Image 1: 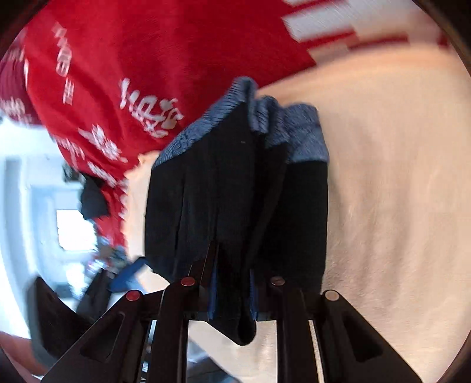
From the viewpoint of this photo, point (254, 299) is 7.3 centimetres away.
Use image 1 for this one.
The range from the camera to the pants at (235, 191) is 13.4 centimetres.
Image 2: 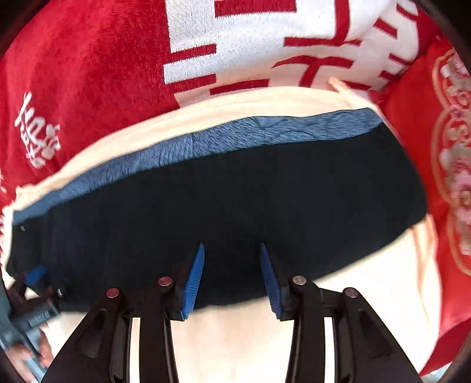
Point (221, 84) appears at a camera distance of 19.0 centimetres.
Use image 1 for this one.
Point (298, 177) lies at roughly 13.0 centimetres from the camera.
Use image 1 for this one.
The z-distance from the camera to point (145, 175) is 58.4 centimetres.
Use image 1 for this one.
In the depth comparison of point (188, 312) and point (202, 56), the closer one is point (188, 312).
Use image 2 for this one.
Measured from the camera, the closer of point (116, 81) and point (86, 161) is point (116, 81).
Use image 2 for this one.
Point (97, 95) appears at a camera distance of 15.3 centimetres.
